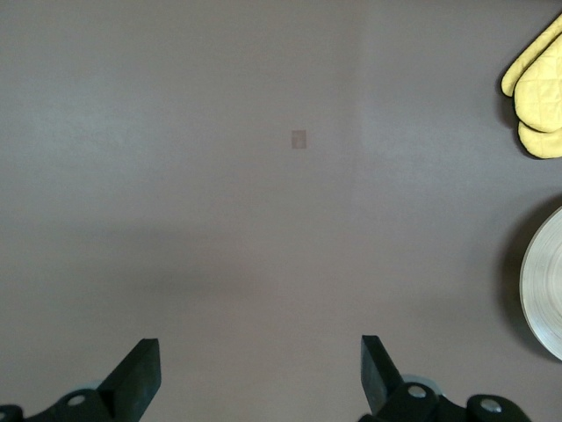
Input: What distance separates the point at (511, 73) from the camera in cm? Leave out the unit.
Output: 51.7
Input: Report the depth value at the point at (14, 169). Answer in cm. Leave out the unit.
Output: 56.1
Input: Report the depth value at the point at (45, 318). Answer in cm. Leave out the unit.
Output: 58.6
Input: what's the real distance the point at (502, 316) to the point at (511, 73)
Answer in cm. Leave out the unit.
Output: 39.2
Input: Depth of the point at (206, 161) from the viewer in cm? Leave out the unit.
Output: 55.3
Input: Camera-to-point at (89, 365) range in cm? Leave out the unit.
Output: 59.3
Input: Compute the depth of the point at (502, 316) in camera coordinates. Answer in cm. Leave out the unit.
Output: 57.1
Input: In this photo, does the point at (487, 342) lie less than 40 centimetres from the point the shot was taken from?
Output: nope
